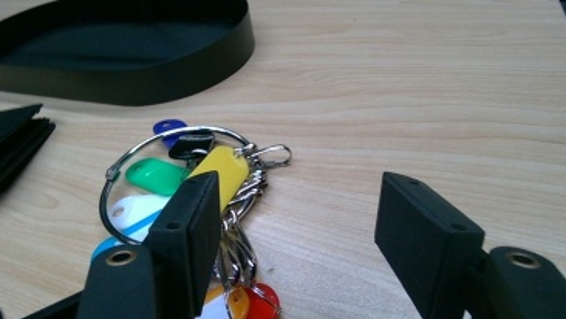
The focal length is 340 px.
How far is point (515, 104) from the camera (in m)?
0.193
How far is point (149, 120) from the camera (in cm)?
23.8
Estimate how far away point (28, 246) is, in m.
0.172
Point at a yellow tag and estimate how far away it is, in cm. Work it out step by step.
Location: (220, 161)
Opposite edges: (206, 157), (238, 189)
Size in the image = √((238 − 206)² + (189 − 157)²) = 45 px
Real size ≈ 2.1 cm
Depth = focal length × real size ÷ size in the image = 340 × 2.1 ÷ 45 = 15.9 cm
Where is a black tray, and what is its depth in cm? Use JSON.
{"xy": [116, 51], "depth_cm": 33.1}
